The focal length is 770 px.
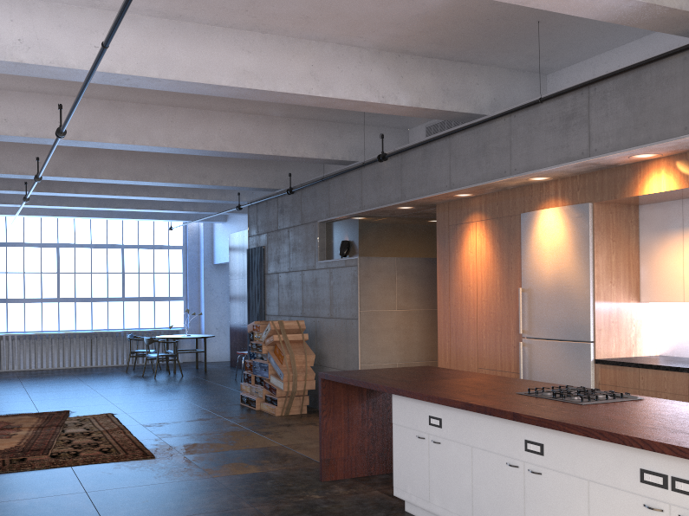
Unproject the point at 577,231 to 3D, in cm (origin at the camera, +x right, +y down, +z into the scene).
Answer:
(211, -24, 696)

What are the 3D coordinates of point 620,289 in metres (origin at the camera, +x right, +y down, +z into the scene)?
(2.51, 0.29, 6.96)

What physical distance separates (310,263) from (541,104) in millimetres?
5250

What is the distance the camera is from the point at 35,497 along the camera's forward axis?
6.23 meters

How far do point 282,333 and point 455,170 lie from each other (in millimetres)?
3796

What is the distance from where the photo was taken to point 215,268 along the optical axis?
19.7 meters

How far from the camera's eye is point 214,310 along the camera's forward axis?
19.6 metres

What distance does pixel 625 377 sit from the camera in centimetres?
648

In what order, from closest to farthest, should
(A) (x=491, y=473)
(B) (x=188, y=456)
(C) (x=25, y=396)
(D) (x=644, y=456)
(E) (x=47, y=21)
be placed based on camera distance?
(D) (x=644, y=456), (A) (x=491, y=473), (E) (x=47, y=21), (B) (x=188, y=456), (C) (x=25, y=396)

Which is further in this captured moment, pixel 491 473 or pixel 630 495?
pixel 491 473

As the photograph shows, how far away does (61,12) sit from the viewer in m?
6.16

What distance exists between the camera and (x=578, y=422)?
12.9 ft

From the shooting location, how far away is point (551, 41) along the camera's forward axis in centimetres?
723

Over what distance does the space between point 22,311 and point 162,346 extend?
3.40m

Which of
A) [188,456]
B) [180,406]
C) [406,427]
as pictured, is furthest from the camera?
[180,406]

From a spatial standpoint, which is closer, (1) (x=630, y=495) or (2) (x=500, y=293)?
(1) (x=630, y=495)

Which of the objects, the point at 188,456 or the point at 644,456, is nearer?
the point at 644,456

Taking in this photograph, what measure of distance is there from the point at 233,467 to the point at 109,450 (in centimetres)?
166

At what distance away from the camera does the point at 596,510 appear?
3.87 meters

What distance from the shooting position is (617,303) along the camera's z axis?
6.93 m

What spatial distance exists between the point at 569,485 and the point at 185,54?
4.64 m

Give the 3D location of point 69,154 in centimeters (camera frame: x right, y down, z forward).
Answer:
(-412, -155, 1160)

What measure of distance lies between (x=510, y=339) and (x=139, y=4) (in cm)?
470
